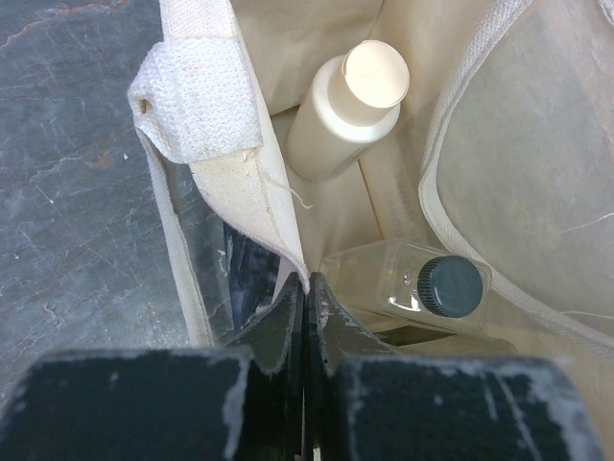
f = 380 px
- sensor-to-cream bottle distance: 26 cm
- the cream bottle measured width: 7 cm
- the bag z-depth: 24 cm
